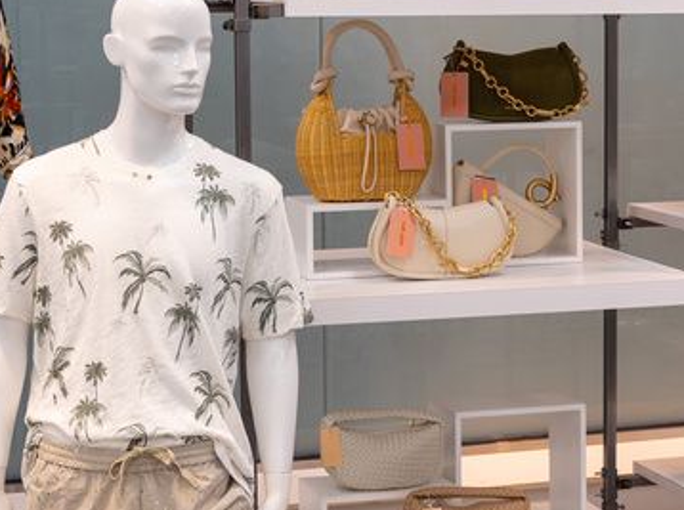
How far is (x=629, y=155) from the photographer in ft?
16.9

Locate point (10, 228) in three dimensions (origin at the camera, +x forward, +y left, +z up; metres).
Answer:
(3.00, 0.52, 0.04)

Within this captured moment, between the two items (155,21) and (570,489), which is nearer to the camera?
(155,21)

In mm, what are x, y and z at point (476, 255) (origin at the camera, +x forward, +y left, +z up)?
(3517, -246, 0)

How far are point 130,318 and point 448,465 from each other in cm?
102

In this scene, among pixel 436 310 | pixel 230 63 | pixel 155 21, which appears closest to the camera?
pixel 155 21

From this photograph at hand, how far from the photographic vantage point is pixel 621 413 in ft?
17.2

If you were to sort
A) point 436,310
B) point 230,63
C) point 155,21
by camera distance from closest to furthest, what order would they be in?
point 155,21
point 436,310
point 230,63

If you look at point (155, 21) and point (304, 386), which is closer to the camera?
point (155, 21)

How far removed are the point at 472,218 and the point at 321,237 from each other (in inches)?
54.6

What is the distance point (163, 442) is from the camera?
9.75 feet

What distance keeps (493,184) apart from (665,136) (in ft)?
5.58

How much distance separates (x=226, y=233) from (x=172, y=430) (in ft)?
1.04

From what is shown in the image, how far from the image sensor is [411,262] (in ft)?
11.4

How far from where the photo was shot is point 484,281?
349 centimetres

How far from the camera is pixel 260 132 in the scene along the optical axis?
4.85 m

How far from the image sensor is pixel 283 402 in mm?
3094

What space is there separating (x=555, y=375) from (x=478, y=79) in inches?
66.6

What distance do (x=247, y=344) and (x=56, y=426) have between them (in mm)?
340

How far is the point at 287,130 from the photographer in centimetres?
485

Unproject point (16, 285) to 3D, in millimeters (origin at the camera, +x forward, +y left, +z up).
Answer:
(3007, 510, -48)

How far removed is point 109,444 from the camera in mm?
2950
